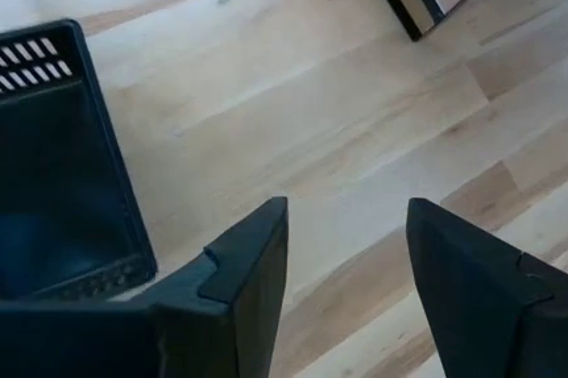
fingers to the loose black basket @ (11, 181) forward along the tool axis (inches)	6
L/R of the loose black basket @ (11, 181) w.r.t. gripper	left
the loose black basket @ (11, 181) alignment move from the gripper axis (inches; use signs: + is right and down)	[-8, 2]
